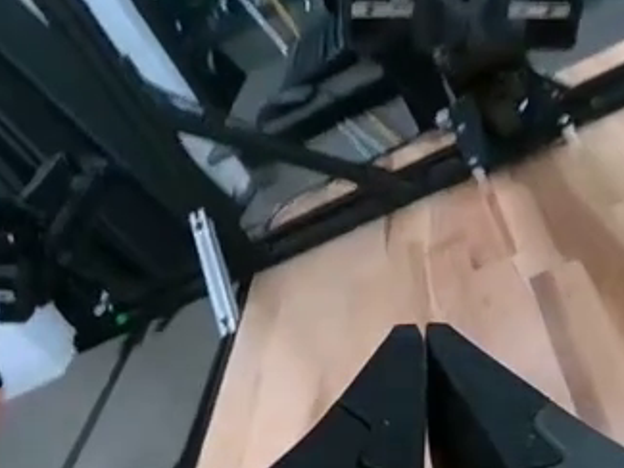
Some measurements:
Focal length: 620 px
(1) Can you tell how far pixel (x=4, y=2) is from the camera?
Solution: ~2985 mm
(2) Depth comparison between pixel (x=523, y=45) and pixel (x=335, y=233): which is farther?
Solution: Pixel (x=335, y=233)
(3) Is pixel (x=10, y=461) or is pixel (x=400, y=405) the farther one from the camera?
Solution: Pixel (x=10, y=461)
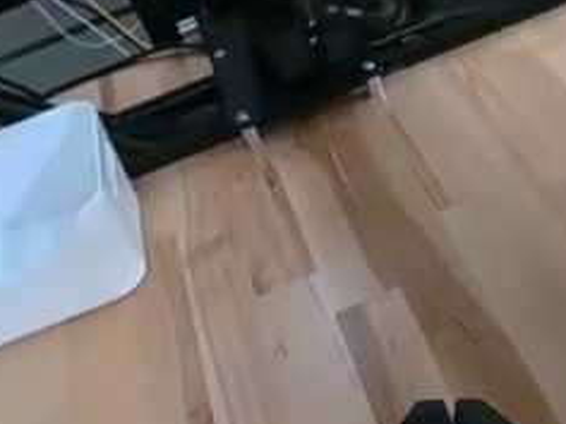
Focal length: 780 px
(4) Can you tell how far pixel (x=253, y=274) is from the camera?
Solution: ~535 mm
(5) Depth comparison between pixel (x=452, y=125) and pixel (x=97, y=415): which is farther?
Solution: Pixel (x=452, y=125)
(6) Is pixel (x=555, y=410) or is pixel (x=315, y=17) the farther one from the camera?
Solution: Pixel (x=315, y=17)
